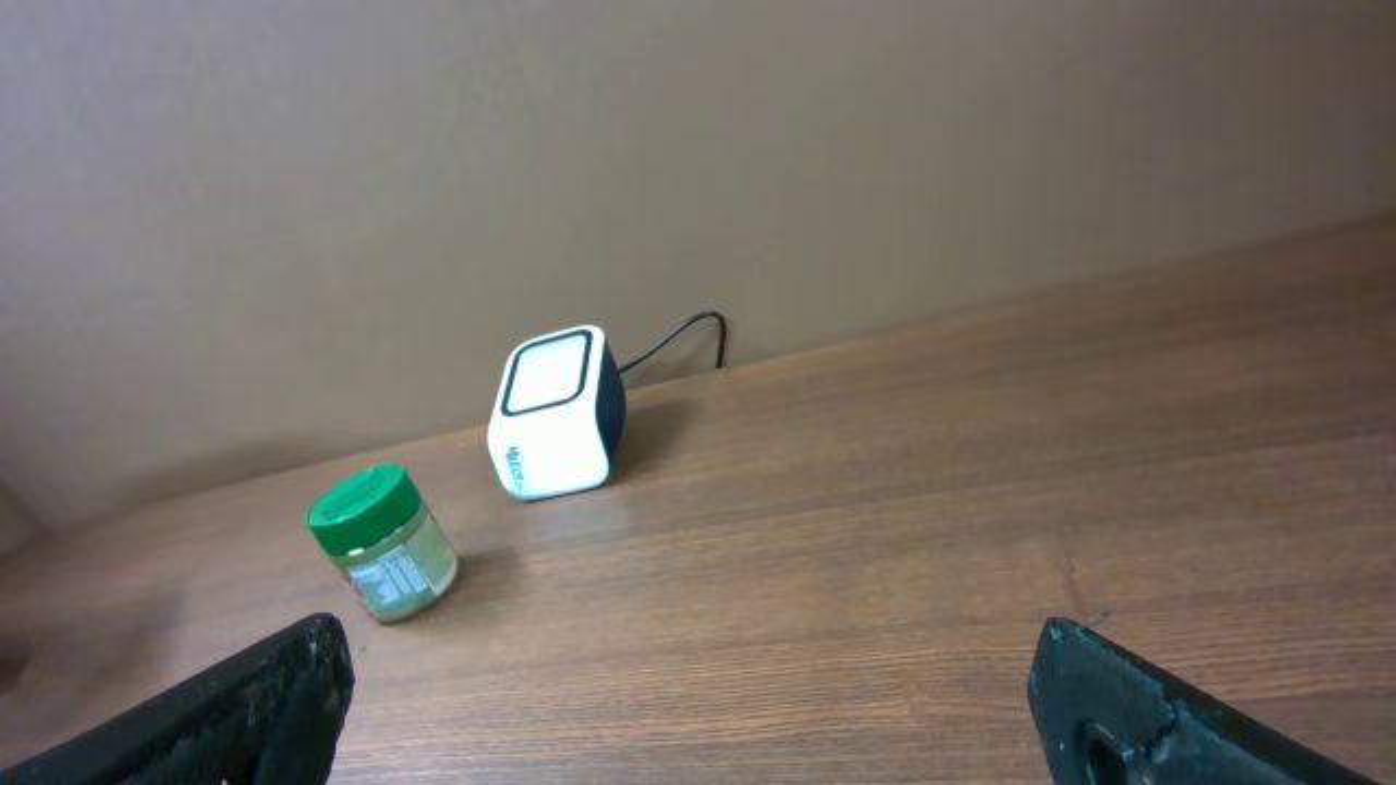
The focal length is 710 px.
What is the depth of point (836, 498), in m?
0.425
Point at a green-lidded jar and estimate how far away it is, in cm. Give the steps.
Pixel: (376, 530)
Edge pixels: (345, 481), (427, 604)
Size in pixels = sqrt((427 - 345)**2 + (604 - 481)**2) = 148 px
True size ~ 9.6 cm
Distance = focal length * true size / size in pixels = 710 * 9.6 / 148 = 46.1 cm
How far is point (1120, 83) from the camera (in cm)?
50.3
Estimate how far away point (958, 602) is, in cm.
32.6
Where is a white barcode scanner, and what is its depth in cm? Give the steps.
Pixel: (559, 404)
Edge pixels: (489, 426), (625, 399)
Size in pixels = sqrt((625 - 489)**2 + (426 - 399)**2) = 139 px
True size ~ 10.7 cm
Distance = focal length * true size / size in pixels = 710 * 10.7 / 139 = 54.7 cm
